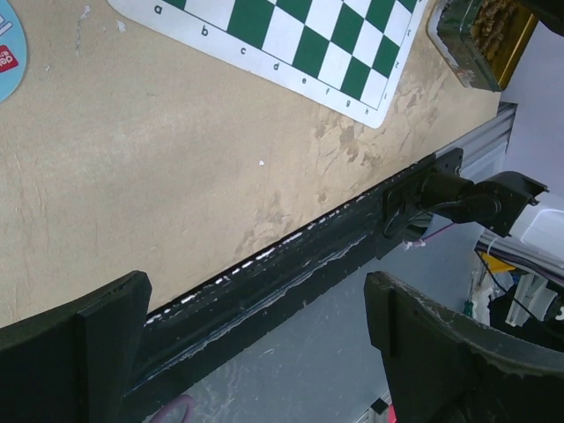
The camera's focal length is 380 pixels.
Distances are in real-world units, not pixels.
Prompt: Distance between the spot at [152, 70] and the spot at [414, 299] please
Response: 242mm

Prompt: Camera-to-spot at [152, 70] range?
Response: 270mm

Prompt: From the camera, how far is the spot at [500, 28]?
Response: 534mm

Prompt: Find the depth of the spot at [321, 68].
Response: 372mm

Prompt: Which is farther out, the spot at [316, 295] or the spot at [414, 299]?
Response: the spot at [316, 295]

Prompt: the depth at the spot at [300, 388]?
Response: 559mm

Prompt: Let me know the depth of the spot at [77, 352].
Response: 93mm

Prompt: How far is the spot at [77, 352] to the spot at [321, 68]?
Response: 341mm

